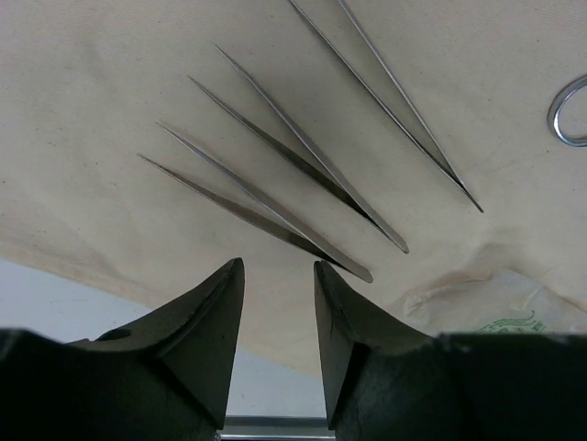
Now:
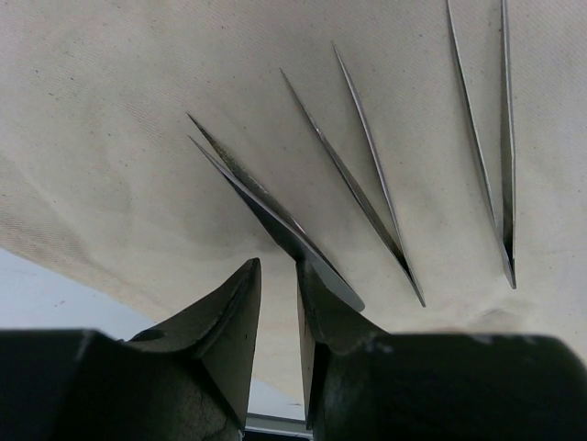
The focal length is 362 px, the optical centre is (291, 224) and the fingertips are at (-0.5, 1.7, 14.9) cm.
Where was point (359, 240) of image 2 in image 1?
[317, 201]
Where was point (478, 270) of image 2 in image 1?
[443, 204]
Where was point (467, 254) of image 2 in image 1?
[423, 191]
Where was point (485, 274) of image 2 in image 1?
[453, 206]
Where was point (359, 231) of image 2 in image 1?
[313, 193]
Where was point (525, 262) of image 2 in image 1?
[485, 184]
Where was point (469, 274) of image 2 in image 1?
[436, 211]
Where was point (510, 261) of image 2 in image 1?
[464, 189]
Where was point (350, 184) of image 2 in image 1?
[282, 152]
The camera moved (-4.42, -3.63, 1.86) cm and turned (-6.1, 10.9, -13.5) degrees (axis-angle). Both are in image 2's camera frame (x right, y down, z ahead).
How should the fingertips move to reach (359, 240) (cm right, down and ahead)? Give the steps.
In image 1: (317, 201)
Lens distortion: small
Without the rotation = (317, 201) rotated by (6.1, -10.9, 13.5) degrees = (258, 161)
Parallax in x = 258 - 359 = -101 px
Pixels from centre = 258 - 291 = -33 px
Depth = (focal length * move right - pixels from centre * move ahead) / parallax = (362 * (-4.42) - (-33) * 1.86) / (-101) = (-1600.04 - (-61.38)) / (-101) = -1538.66 / (-101) = 15.2 cm
Right of the camera = (x - centre x) * depth / focal length = (359 - 291) * 15.2 / 362 = 2.9 cm
Down from the camera = (y - centre y) * depth / focal length = (240 - 224) * 15.2 / 362 = 0.7 cm
Offset = (right, down, depth) - fingertips = (2.9, 0.7, 15.2) - (-0.5, 1.7, 14.9) = (3.4, -1.0, 0.3) cm
Between the fingers? maybe
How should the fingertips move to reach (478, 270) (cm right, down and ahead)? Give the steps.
In image 1: (443, 204)
Lens distortion: small
Without the rotation = (443, 204) rotated by (6.1, -10.9, 13.5) degrees = (373, 194)
Parallax in x = 373 - 478 = -105 px
Pixels from centre = 373 - 291 = 82 px
Depth = (focal length * move right - pixels from centre * move ahead) / parallax = (362 * (-4.42) - 82 * 1.86) / (-105) = (-1600.04 - 152.52) / (-105) = -1752.56 / (-105) = 16.7 cm
Right of the camera = (x - centre x) * depth / focal length = (478 - 291) * 16.7 / 362 = 8.6 cm
Down from the camera = (y - centre y) * depth / focal length = (270 - 224) * 16.7 / 362 = 2.1 cm
Offset = (right, down, depth) - fingertips = (8.6, 2.1, 16.7) - (-0.5, 1.7, 14.9) = (9.1, 0.4, 1.8) cm
Between the fingers? no
